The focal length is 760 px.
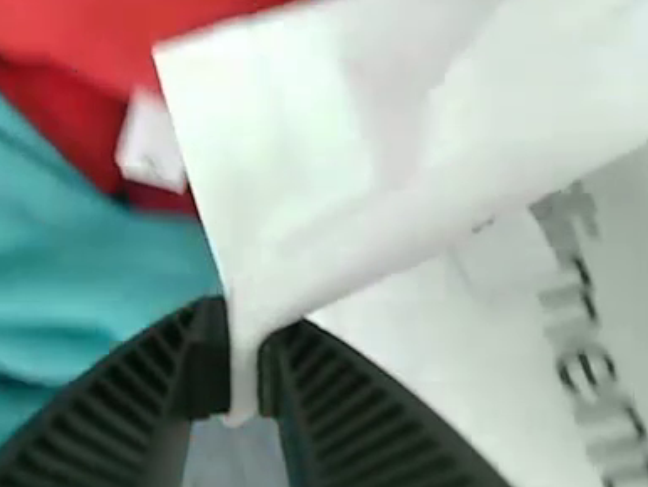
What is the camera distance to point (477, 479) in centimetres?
8.9

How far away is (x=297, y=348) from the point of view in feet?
0.393

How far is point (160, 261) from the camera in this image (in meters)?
0.158

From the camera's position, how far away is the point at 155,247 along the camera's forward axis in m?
0.157

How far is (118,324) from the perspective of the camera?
0.157 metres

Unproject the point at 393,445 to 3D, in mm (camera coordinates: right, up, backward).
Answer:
(8, -24, -96)

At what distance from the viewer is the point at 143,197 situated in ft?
0.520

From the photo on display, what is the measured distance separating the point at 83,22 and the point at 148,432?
3.43 inches

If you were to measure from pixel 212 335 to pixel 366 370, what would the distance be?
0.93 inches

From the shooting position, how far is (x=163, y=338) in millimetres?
114

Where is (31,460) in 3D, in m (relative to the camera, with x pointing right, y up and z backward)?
(-0.034, -0.025, -0.090)

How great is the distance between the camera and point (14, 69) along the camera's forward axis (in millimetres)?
149

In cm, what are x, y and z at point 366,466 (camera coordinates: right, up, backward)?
(0.5, -2.6, -9.5)

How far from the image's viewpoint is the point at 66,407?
98 millimetres
